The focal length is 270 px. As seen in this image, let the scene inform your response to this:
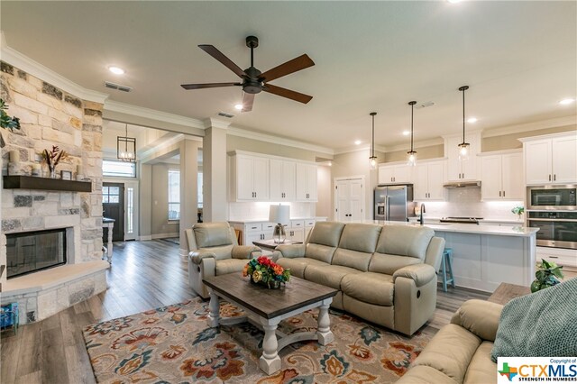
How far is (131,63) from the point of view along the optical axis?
10.5 feet

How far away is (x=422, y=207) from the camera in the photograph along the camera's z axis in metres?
4.68

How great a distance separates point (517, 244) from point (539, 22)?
2.65 meters

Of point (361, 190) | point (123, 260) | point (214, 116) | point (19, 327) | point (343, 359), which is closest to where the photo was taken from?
point (343, 359)

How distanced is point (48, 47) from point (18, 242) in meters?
2.36

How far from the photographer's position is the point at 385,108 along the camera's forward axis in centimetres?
477

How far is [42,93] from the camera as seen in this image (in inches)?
136

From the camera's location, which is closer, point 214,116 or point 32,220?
point 32,220

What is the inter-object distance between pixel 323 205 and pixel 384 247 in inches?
224

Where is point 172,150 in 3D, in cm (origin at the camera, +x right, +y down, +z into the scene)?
(-312, -113, 728)

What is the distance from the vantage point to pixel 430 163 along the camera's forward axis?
22.4ft

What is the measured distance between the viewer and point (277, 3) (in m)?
2.24

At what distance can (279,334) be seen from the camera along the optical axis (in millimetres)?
2492

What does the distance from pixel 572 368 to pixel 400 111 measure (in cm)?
448

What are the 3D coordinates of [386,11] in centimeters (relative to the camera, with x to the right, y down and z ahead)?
(84, -155, 233)

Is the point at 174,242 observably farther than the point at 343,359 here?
Yes

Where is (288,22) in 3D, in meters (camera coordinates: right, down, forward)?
(0.00, -1.55, 2.49)

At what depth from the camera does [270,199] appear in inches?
253

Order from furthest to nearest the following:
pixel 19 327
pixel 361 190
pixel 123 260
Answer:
1. pixel 361 190
2. pixel 123 260
3. pixel 19 327

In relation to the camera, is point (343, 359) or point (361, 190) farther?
point (361, 190)

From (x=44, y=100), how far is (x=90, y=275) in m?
2.38

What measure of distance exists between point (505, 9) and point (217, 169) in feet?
15.4

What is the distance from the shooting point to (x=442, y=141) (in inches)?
272
